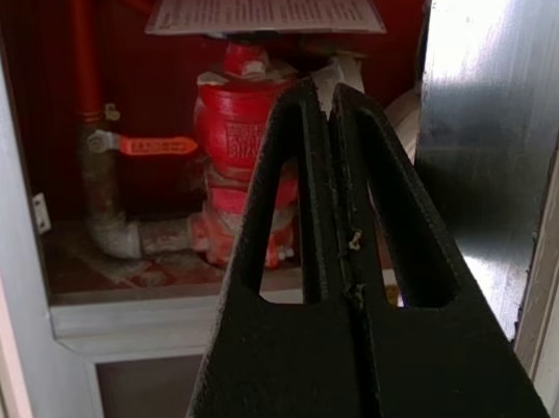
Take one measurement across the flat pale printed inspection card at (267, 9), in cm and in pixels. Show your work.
Physical size ≈ 19.7 cm
Edges: (152, 13), (375, 7)
Size in the image = sqrt((375 - 152)^2 + (13 - 7)^2) = 223 px
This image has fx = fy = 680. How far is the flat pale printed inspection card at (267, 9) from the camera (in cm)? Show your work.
Depth = focal length * physical size / size in the image = 680 * 19.7 / 223 = 60.1 cm
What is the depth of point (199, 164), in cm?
78.2
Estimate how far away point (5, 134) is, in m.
0.558
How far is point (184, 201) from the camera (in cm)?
79.6
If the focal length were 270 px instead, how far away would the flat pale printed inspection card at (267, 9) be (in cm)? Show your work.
Depth = focal length * physical size / size in the image = 270 * 19.7 / 223 = 23.9 cm
